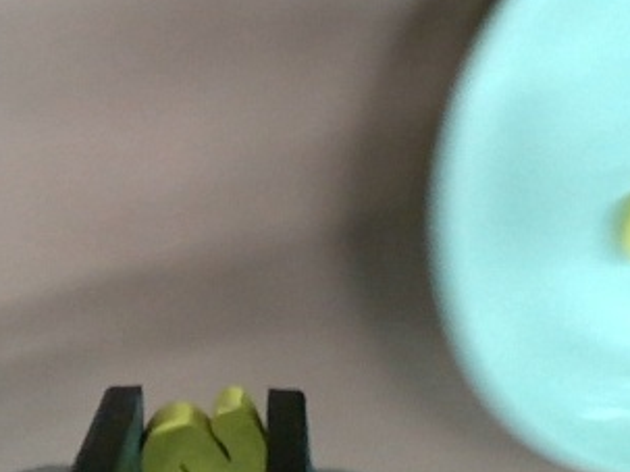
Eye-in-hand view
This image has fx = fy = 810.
closest to lens, pixel column 5, row 36 or pixel column 554, row 200 = Pixel column 5, row 36.
range to pixel column 19, row 63 = 0.20 m.
measured distance pixel column 554, row 200 to pixel column 1, row 381 = 0.17 m.
pixel column 5, row 36 to pixel column 125, row 171 straight line = 0.05 m.
pixel column 1, row 381 distance from viewpoint = 0.22 m.
closer to camera (pixel column 549, row 329 vs pixel column 125, row 171) = Pixel column 125, row 171.
pixel column 42, row 433 distance from lens = 0.23 m.
